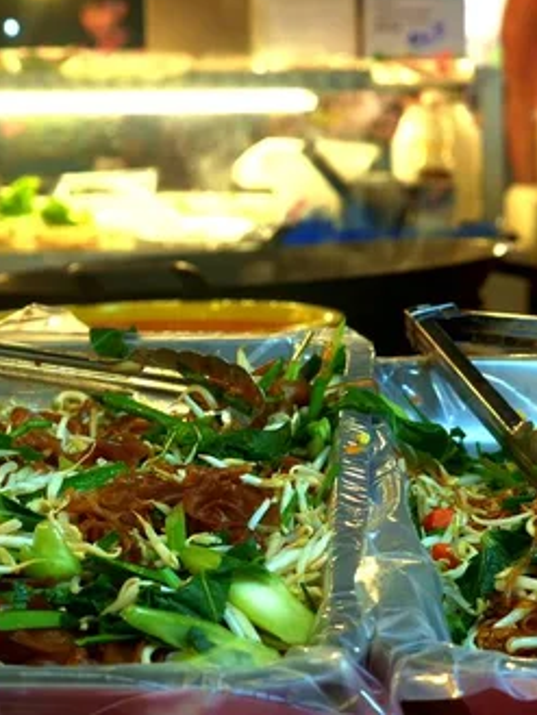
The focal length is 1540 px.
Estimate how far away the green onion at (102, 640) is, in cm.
139.8
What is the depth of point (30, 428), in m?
2.04
